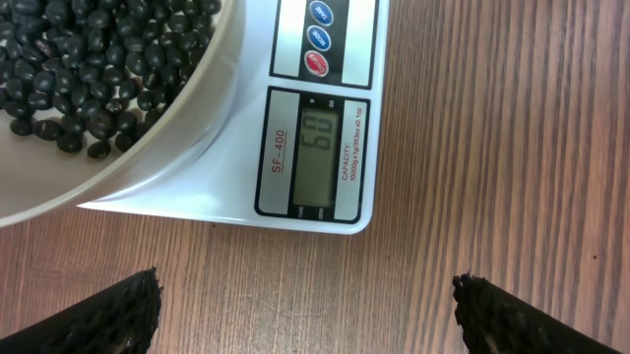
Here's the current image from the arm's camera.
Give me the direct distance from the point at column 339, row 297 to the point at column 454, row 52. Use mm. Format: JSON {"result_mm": 158}
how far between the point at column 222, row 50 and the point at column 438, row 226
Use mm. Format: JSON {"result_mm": 148}
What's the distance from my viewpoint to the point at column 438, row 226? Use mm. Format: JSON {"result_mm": 183}
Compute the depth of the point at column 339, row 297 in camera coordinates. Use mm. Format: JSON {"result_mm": 180}
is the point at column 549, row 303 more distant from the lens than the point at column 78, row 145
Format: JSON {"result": true}
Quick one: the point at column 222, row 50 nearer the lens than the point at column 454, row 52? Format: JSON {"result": true}
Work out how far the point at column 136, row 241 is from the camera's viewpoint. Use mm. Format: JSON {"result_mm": 183}
